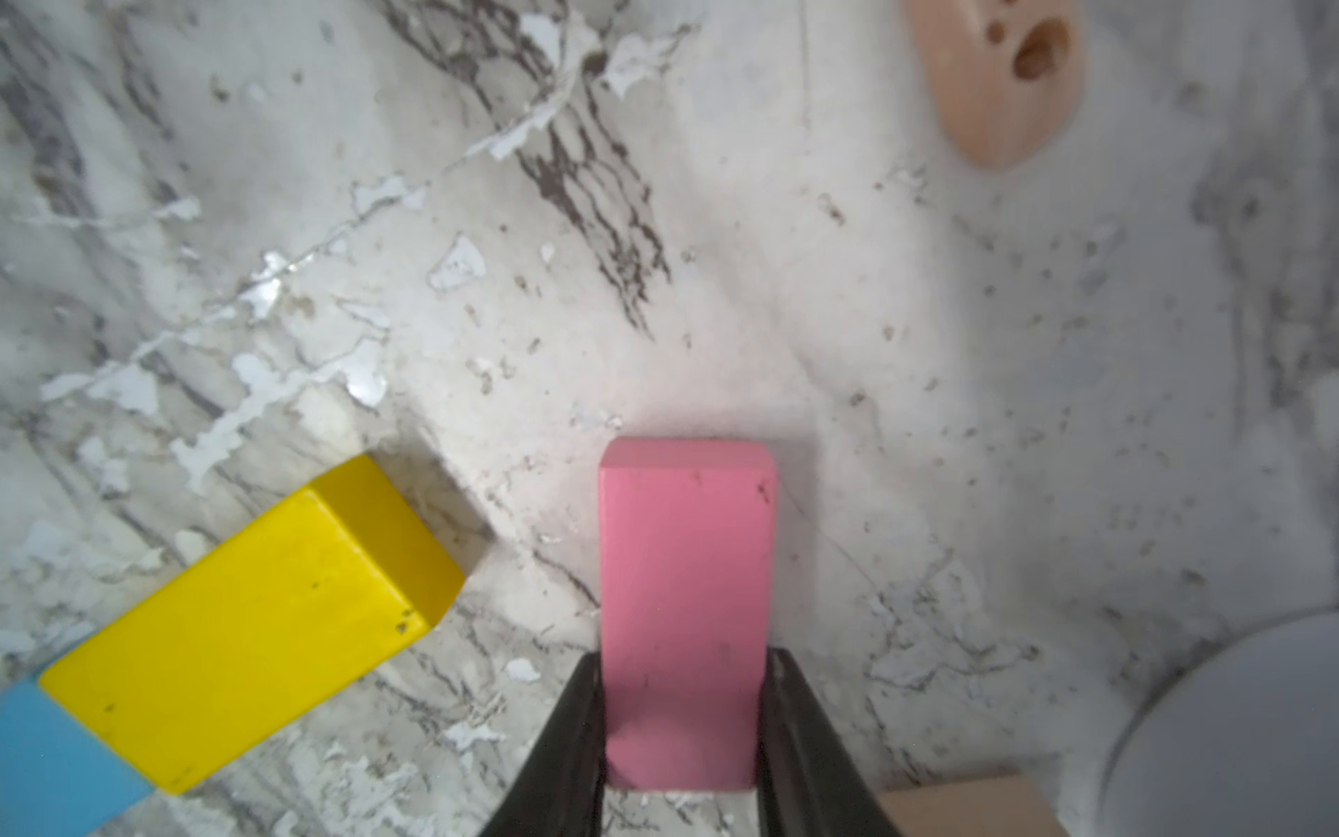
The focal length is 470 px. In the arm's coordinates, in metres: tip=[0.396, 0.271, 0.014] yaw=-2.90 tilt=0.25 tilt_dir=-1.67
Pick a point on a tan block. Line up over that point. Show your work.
Tan block: at (963, 808)
Going straight down, the gripper lands at: (675, 683)
Gap right in the picture: about 0.065 m
Gap up in the picture: about -0.033 m
Picture right, in the arm's axes = (cos(yaw), sin(yaw)) = (cos(-2.90), sin(-2.90)) = (-0.971, -0.239)
Picture up, in the arm's axes = (-sin(yaw), cos(yaw)) = (0.239, -0.971)
Move = gap right * picture right + gap up * picture up = 0.065 * (-0.971, -0.239) + (-0.033) * (0.239, -0.971) = (-0.071, 0.017) m
New position = tip + move = (0.396, 0.271) + (-0.071, 0.017) = (0.325, 0.288) m
Length of the move = sqrt((-0.071)^2 + 0.017^2) = 0.073 m
Lined up before moving (within 0.02 m)? 0.073 >= 0.02, so no
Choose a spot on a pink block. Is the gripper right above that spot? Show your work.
Pink block: at (689, 579)
Going straight down, the gripper lands at: (675, 683)
Gap right in the picture: about 0.002 m
Gap up in the picture: about 0.027 m
Picture right, in the arm's axes = (cos(yaw), sin(yaw)) = (cos(-2.90), sin(-2.90)) = (-0.971, -0.239)
Picture up, in the arm's axes = (-sin(yaw), cos(yaw)) = (0.239, -0.971)
Move = gap right * picture right + gap up * picture up = 0.002 * (-0.971, -0.239) + 0.027 * (0.239, -0.971) = (0.005, -0.027) m
New position = tip + move = (0.396, 0.271) + (0.005, -0.027) = (0.401, 0.244) m
Length of the move = sqrt(0.005^2 + (-0.027)^2) = 0.027 m
Lined up (within 0.02 m)? 0.027 >= 0.02, so no
